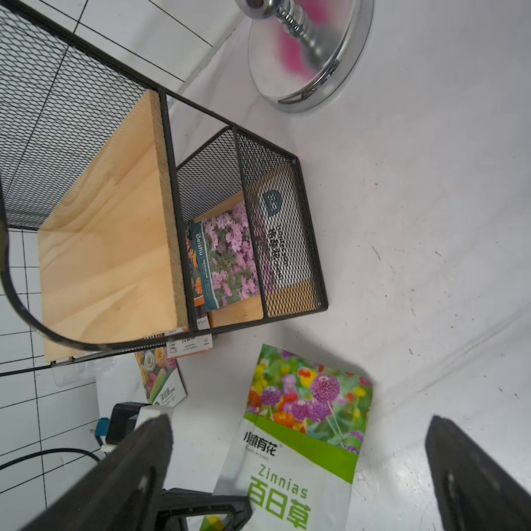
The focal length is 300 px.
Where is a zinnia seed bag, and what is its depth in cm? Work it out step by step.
Location: (290, 463)
Edge pixels: (238, 430), (354, 469)
Span in the image = sqrt((354 - 238)**2 + (469 - 430)**2) = 122 px
True span ~ 10.7 cm
Depth = focal length * true span / span in the image = 300 * 10.7 / 122 = 26.3 cm
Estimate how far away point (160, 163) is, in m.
0.190
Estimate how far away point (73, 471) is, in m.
0.659
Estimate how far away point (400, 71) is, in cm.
26.2
